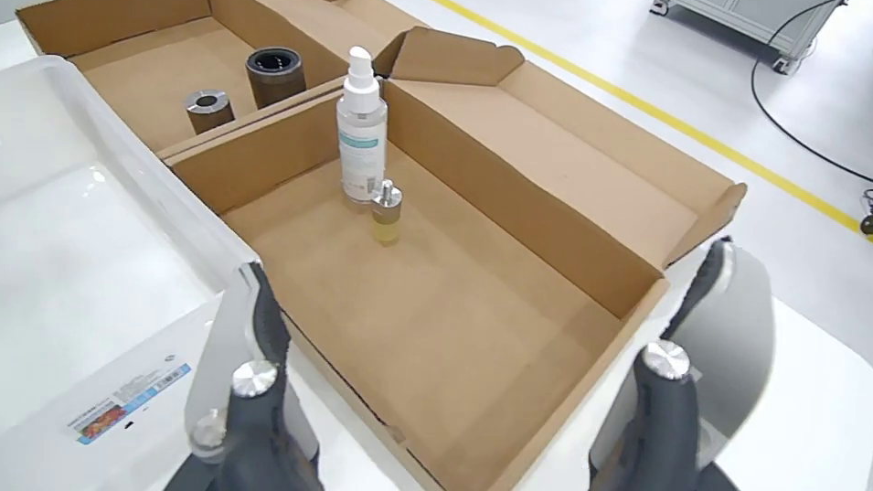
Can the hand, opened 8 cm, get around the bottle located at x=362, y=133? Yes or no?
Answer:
yes
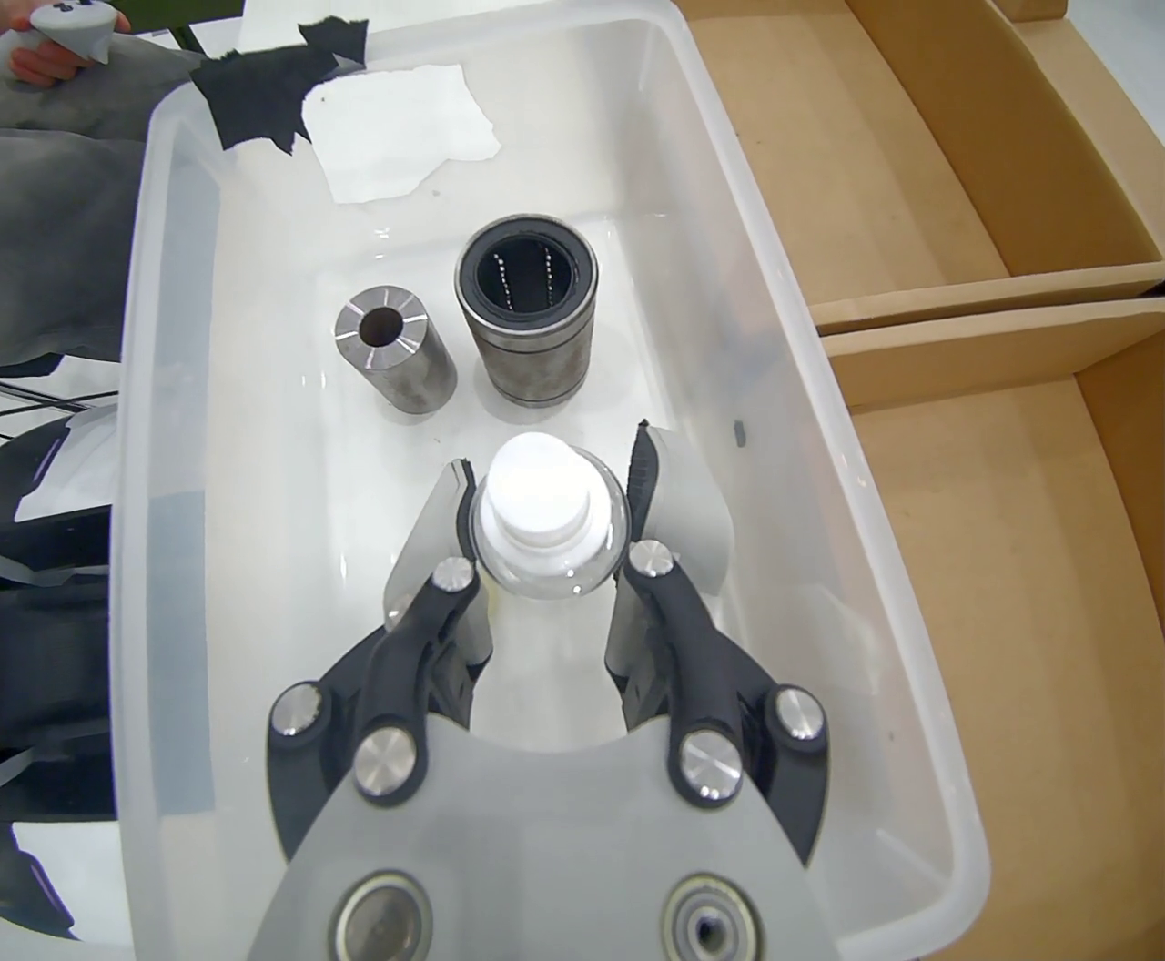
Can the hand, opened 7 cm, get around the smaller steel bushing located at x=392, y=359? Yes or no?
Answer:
yes
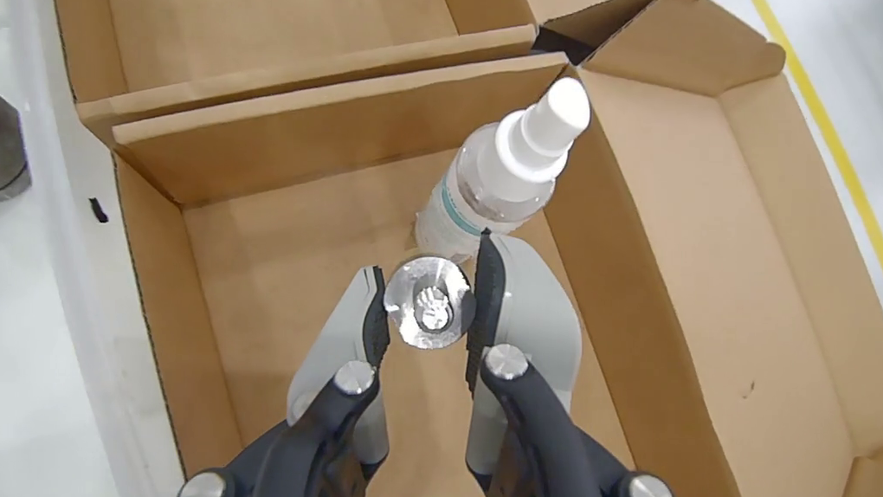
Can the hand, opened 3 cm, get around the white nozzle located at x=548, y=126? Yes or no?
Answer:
yes
